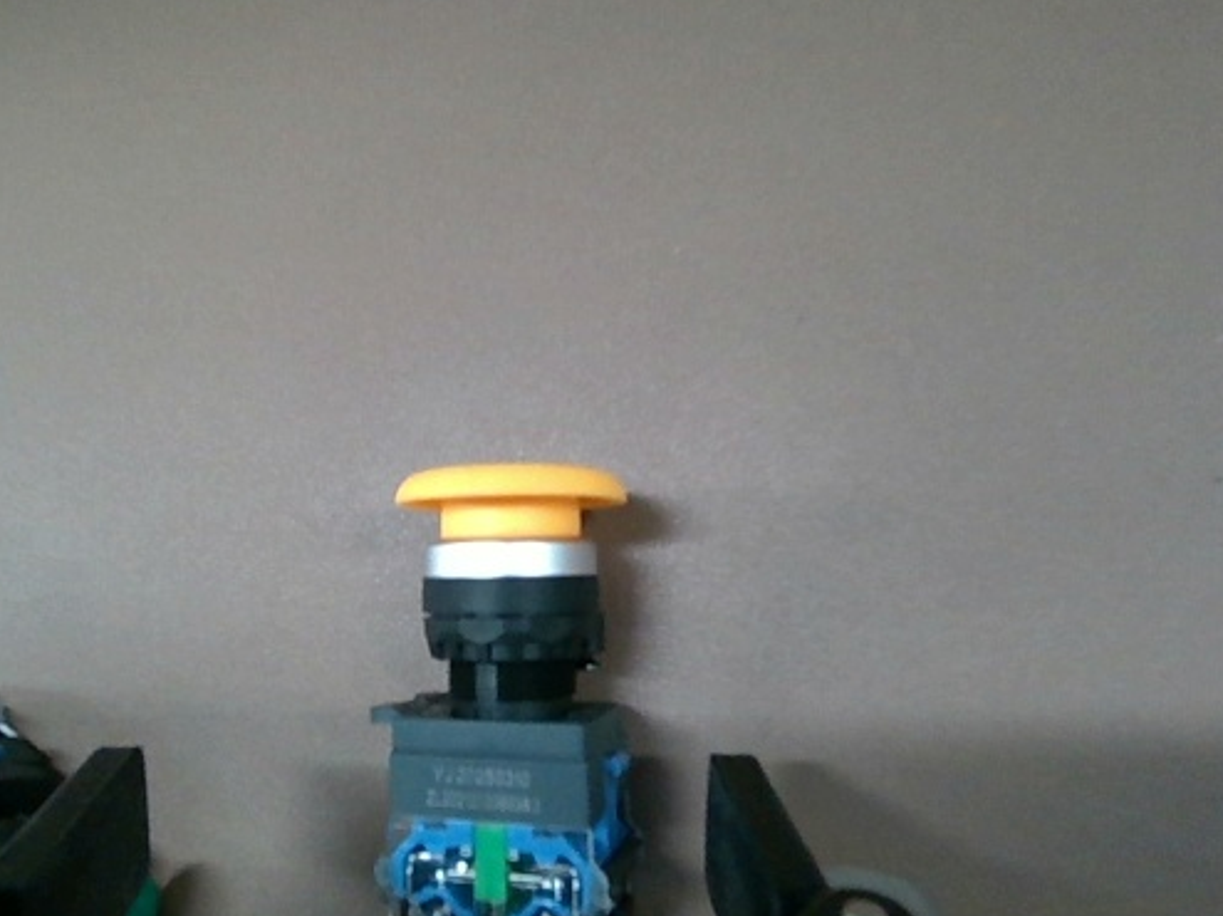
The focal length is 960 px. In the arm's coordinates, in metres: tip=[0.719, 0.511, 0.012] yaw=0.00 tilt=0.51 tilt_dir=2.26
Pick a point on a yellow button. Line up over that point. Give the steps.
Yellow button: at (506, 783)
Where the gripper would land: (435, 775)
Error right in the image ≈ 0.018 m
Error up in the image ≈ 0.001 m
Image right, in the arm's axes = (cos(yaw), sin(yaw)) = (cos(0.00), sin(0.00)) = (1.000, 0.000)
Image up, in the arm's axes = (-sin(yaw), cos(yaw)) = (0.000, 1.000)
Move = error right × image right + error up × image up = 0.018 × (1.000, 0.000) + 0.001 × (0.000, 1.000) = (0.018, 0.001) m
Goal = tip + move = (0.719, 0.511) + (0.018, 0.001) = (0.737, 0.512) m
Distance to move = √(0.018² + 0.001²) = 0.018 m
Lined up to begin with (within 0.02 m)? 0.018 < 0.02, so yes
